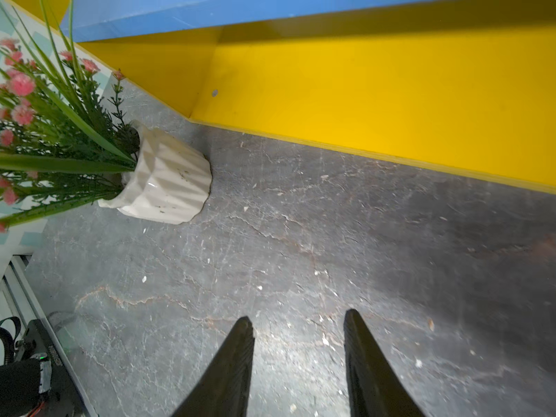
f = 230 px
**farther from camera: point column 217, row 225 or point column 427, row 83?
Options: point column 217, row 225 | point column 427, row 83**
point column 217, row 225

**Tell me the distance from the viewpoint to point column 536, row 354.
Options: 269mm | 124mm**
124mm

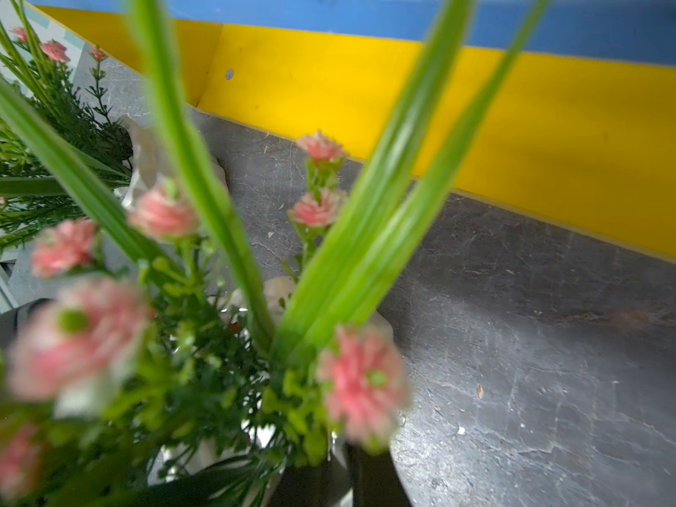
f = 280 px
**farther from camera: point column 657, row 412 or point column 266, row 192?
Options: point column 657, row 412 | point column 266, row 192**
point column 266, row 192

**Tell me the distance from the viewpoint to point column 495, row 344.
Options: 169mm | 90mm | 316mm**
169mm

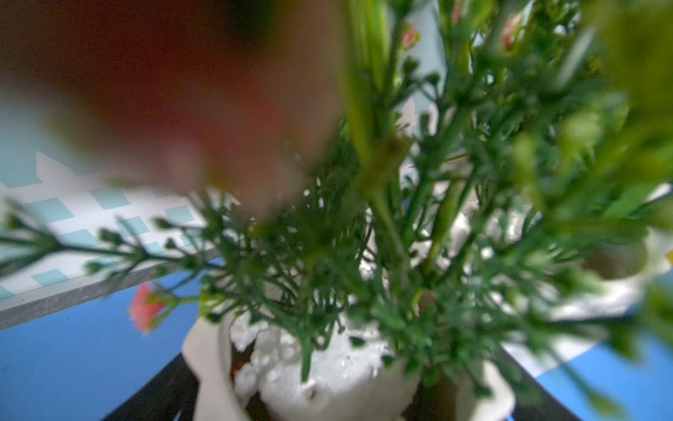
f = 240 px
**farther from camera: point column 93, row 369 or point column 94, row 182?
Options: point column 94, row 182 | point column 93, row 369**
point column 94, row 182

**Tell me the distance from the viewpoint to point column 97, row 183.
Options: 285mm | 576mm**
285mm

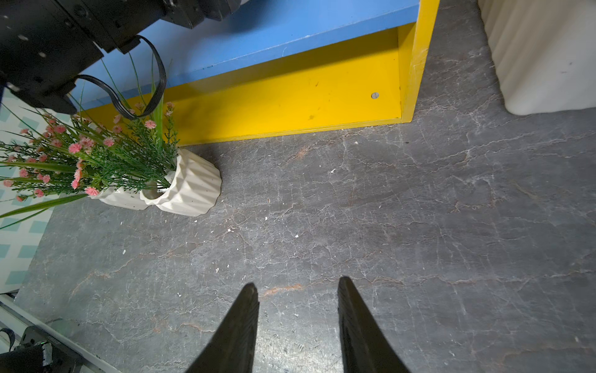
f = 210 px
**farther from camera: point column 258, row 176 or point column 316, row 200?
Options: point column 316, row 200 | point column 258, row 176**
point column 258, row 176

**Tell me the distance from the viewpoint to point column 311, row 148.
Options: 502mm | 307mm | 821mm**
307mm

